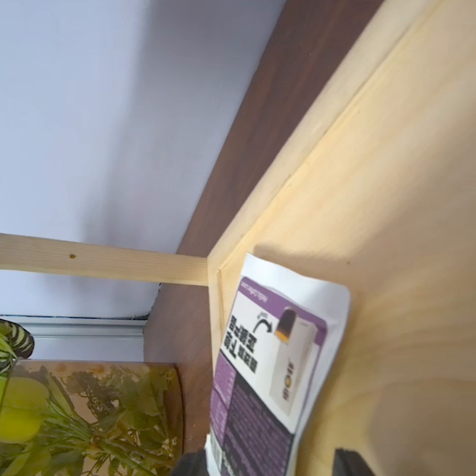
> Judging sizes from this photo as if everything were the same distance away, would you overestimate or underestimate the size of the purple-labelled pouch located at (268,374) relative to the amber vase located at (85,436)?
(a) overestimate
(b) underestimate
a
> Would it be a mistake to describe the amber vase located at (85,436) as being to the left of the purple-labelled pouch located at (268,374) in this photo?
(a) no
(b) yes
a
> If this photo were printed on clear film and viewed from the front, would the purple-labelled pouch located at (268,374) be on the left or right of the amber vase located at (85,436)?
(a) right
(b) left
a
